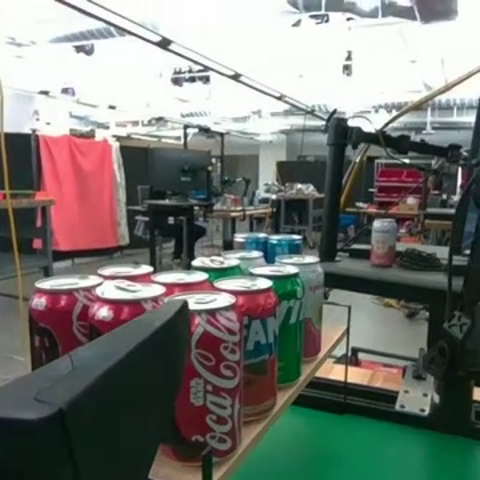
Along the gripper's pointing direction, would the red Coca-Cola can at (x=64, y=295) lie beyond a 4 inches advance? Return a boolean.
True

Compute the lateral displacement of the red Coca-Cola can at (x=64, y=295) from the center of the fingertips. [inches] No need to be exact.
Left 8 inches.

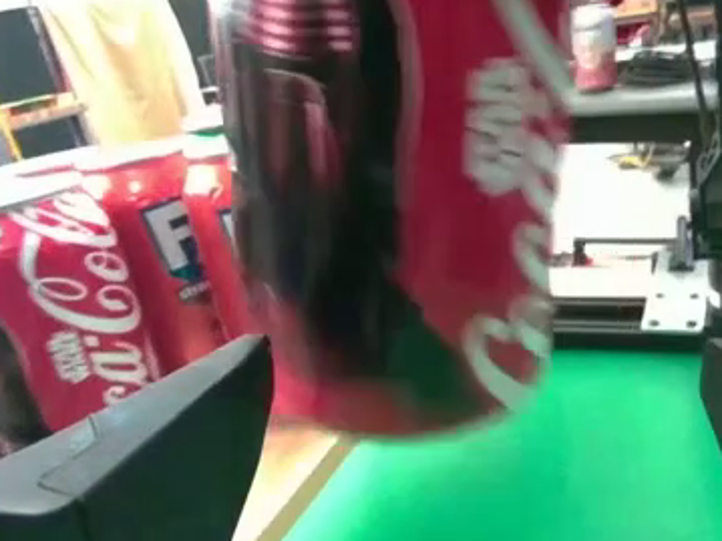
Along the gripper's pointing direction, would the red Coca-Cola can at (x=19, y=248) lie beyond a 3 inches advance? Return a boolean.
True

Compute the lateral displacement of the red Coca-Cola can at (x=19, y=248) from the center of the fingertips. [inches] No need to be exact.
Left 6 inches.

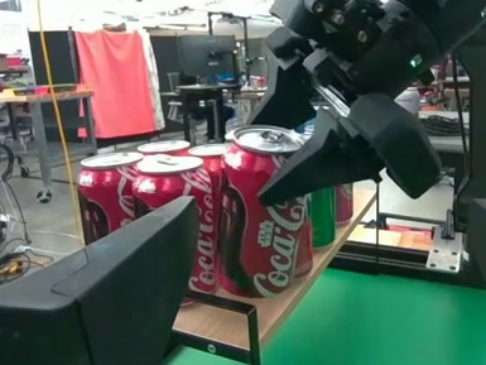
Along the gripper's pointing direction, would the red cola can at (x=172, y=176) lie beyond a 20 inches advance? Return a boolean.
False

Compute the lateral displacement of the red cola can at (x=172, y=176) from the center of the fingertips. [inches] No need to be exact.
Left 4 inches.

